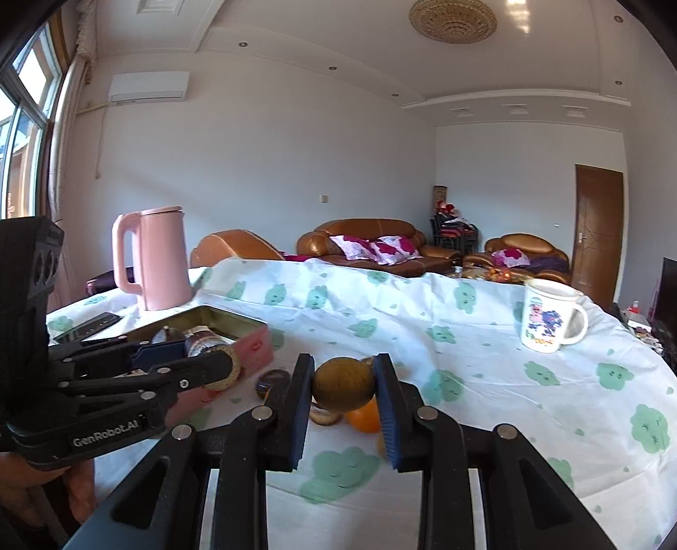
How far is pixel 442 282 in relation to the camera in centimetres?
48.5

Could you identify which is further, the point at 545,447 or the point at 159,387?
the point at 545,447

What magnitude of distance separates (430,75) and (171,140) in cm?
313.5

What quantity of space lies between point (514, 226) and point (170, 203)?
14.956 feet

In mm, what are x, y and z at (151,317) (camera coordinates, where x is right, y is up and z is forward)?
(-368, -77, 431)

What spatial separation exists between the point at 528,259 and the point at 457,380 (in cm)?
352.4

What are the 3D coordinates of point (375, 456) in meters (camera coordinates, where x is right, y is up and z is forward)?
(0.029, -0.141, 0.174)

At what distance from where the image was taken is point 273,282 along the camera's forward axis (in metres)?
0.566

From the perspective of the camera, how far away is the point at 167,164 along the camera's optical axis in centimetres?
196.0

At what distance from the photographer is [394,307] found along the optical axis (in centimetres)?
47.8

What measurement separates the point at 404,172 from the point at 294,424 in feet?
14.403

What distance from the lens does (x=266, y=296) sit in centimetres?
54.3

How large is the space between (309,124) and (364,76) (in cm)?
108.2

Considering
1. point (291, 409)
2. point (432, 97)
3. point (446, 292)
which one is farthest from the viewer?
point (432, 97)

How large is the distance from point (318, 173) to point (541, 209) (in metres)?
3.340

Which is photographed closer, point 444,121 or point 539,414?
point 539,414

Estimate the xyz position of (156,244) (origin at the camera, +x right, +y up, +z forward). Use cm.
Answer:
(-37.6, 6.9, 46.1)

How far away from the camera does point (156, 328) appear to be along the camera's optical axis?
1.017ft

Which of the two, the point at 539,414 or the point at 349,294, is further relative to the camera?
the point at 349,294

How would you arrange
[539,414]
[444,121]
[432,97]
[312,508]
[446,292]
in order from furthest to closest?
[444,121] → [432,97] → [446,292] → [539,414] → [312,508]

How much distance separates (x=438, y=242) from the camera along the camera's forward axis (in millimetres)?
4099

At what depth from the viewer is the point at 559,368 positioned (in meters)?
0.260

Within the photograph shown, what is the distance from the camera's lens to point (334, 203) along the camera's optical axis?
3.247 meters
